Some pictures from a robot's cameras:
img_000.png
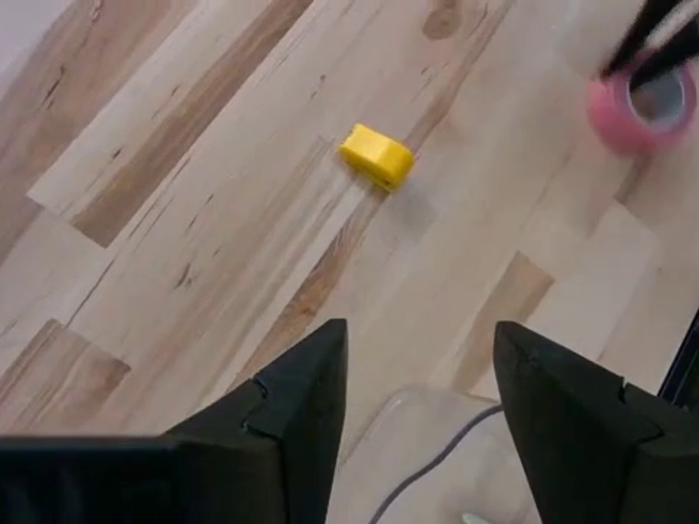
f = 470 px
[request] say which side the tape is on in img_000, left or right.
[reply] right
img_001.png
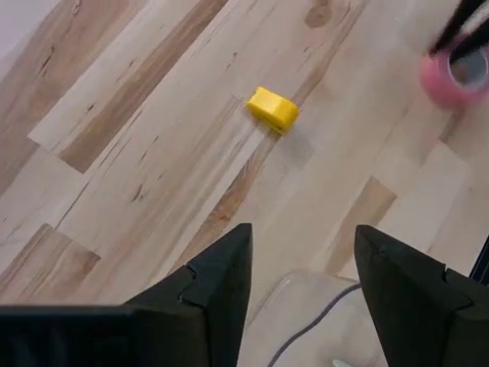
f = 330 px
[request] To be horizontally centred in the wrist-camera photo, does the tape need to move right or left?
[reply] left
